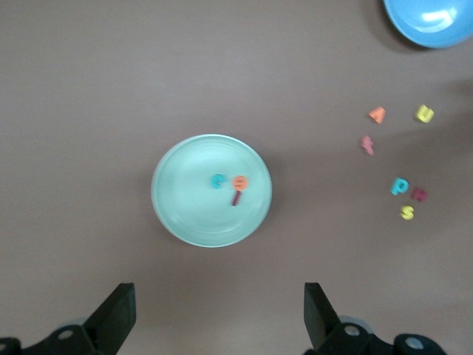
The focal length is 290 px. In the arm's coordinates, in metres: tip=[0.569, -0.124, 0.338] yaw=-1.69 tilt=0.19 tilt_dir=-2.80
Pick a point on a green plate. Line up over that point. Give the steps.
Green plate: pixel (193, 190)
Spot straight below the gripper: (215, 166)
Error right in the picture ≈ -0.040 m
Error up in the picture ≈ -0.041 m
Picture right, in the arm's axes = (cos(yaw), sin(yaw)) = (cos(-1.69), sin(-1.69)) = (-0.119, -0.993)
Picture up, in the arm's axes = (-sin(yaw), cos(yaw)) = (0.993, -0.119)
Move = error right × picture right + error up × picture up = -0.040 × (-0.119, -0.993) + (-0.041) × (0.993, -0.119) = (-0.036, 0.045) m
Goal = tip + move = (0.569, -0.124) + (-0.036, 0.045) = (0.533, -0.079) m
Length of the move = √((-0.036)² + 0.045²) = 0.058 m
Already lined up (within 0.02 m)? 0.058 ≥ 0.02, so no
